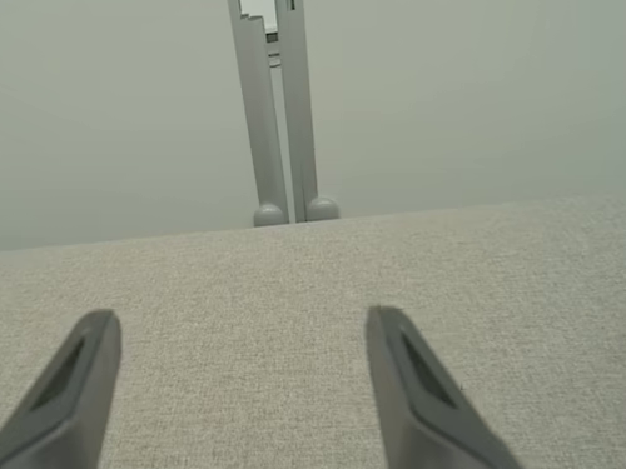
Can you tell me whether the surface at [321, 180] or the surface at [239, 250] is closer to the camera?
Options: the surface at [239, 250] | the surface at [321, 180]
the surface at [239, 250]

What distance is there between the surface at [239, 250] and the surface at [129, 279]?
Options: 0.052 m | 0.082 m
0.082 m

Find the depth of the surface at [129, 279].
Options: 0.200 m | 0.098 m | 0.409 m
0.409 m

